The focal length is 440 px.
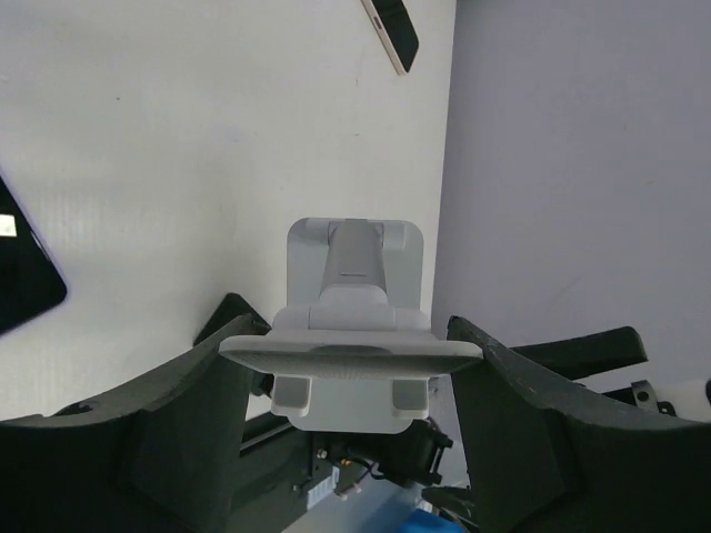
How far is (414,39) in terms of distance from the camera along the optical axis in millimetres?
667

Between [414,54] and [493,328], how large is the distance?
1.656 feet

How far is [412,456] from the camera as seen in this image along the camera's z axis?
22.10 inches

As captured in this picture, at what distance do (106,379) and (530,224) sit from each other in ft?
2.296

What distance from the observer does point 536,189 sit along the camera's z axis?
77.9 cm

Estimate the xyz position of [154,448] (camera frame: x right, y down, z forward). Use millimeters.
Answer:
(-34, 29, 72)

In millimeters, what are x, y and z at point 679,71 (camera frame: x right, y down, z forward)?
(488, -306, 655)

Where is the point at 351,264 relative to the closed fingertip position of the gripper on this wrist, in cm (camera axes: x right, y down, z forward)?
(-0.1, -2.0, 0.8)

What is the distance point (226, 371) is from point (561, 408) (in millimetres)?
77

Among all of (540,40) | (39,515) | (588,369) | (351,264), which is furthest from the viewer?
(540,40)

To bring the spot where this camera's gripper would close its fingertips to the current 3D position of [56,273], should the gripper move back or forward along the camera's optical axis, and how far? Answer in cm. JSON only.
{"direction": "forward", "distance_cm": 15.6}

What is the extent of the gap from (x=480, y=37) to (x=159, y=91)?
2.208 feet

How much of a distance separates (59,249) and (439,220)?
692mm

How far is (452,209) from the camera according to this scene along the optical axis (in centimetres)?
86.7

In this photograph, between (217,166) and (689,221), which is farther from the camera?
(689,221)

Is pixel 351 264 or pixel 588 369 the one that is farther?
pixel 588 369

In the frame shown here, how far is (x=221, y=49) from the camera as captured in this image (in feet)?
1.326

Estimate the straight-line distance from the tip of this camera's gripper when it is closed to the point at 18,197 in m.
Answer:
0.276

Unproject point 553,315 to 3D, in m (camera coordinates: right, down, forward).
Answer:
(0.350, 0.076, 0.777)

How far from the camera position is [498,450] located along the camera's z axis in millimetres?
93

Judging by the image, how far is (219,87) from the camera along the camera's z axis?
407mm

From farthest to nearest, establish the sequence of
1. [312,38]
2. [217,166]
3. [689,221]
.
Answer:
[689,221] > [312,38] > [217,166]

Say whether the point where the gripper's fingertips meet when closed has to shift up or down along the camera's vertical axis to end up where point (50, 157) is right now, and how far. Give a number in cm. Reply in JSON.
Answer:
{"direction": "up", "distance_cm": 9.9}

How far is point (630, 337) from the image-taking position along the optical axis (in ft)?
0.875

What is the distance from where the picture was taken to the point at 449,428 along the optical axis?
905 mm

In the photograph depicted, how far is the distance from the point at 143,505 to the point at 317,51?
0.532 m
